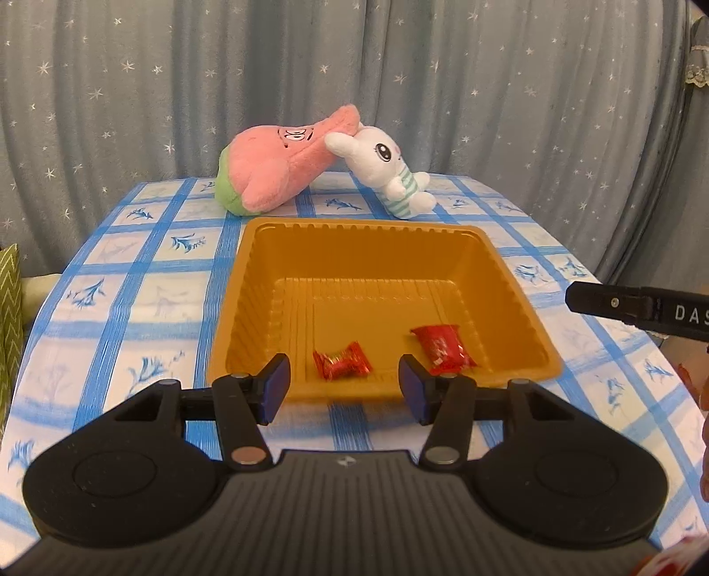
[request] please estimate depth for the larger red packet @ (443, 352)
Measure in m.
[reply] roughly 0.274 metres
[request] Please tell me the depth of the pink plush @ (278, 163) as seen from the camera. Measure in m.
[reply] roughly 0.427 metres
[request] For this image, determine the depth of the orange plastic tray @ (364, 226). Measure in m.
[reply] roughly 0.351 metres
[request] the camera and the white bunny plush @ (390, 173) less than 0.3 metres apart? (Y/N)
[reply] N
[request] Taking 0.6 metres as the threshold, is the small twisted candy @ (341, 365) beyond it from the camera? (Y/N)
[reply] N
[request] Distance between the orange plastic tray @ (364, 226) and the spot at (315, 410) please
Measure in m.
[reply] roughly 0.196 metres
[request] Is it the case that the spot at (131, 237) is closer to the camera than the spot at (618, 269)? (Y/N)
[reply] Y
